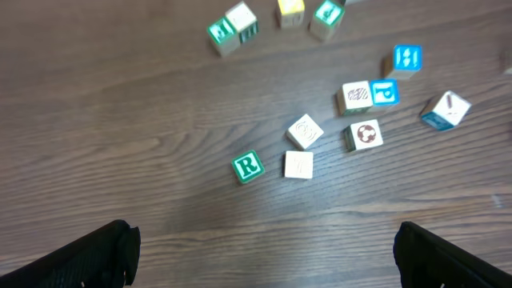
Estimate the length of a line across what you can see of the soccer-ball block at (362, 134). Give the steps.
Actual span ≈ 3.0 cm
Endpoints: (360, 122), (365, 148)
Apparent span = √((365 − 360)² + (148 − 122)²) = 26 px
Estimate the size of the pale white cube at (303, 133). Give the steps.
Actual span ≈ 3.3 cm
Endpoints: (294, 142), (315, 122)
Apparent span = √((315 − 294)² + (142 − 122)²) = 29 px
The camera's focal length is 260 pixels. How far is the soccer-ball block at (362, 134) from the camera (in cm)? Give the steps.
Depth = focal length × actual span ÷ apparent span = 260 × 3.0 ÷ 26 = 30.0 cm
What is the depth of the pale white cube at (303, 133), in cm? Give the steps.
Depth = focal length × actual span ÷ apparent span = 260 × 3.3 ÷ 29 = 29.6 cm
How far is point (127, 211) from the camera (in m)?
0.324
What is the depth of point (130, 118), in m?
0.344
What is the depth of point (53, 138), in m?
0.346
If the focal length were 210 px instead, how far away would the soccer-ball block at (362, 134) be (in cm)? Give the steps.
Depth = focal length × actual span ÷ apparent span = 210 × 3.0 ÷ 26 = 24.2 cm
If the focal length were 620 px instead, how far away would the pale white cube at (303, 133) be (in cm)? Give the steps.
Depth = focal length × actual span ÷ apparent span = 620 × 3.3 ÷ 29 = 70.6 cm
